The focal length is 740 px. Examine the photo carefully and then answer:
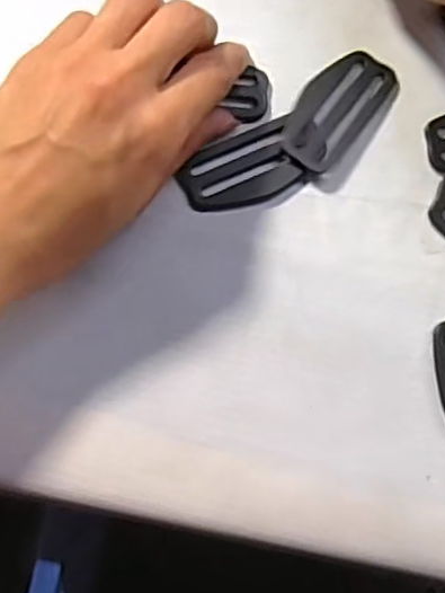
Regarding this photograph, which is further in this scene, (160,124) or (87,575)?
(87,575)

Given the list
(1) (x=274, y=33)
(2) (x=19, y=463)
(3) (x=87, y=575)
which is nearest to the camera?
(2) (x=19, y=463)

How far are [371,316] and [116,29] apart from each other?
145 mm

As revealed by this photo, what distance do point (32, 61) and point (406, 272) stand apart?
0.537ft

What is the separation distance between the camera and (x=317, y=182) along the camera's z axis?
303 millimetres

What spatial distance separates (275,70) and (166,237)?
0.281ft

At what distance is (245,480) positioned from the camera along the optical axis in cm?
28.5

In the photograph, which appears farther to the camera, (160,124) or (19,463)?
(19,463)

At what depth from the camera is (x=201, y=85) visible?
0.260 metres

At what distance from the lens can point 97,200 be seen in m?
0.244

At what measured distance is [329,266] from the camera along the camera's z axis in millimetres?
299

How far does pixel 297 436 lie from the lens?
288 mm

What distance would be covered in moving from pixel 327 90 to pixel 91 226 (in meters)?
0.122

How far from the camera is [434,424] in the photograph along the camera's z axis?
0.957 ft

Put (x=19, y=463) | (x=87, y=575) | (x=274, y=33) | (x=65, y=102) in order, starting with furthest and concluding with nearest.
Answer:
(x=87, y=575) → (x=274, y=33) → (x=19, y=463) → (x=65, y=102)

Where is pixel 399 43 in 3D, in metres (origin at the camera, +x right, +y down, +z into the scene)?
(0.075, -0.108, 0.314)

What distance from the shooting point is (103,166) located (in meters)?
0.240

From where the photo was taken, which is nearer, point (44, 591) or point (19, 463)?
point (19, 463)

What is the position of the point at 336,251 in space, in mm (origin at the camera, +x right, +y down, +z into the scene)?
(45, -18, 300)

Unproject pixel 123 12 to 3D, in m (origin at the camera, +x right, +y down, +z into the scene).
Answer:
(-0.035, -0.100, 0.252)

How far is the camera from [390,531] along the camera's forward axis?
0.287m

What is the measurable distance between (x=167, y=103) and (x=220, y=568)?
256 mm

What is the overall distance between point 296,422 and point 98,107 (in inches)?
5.43
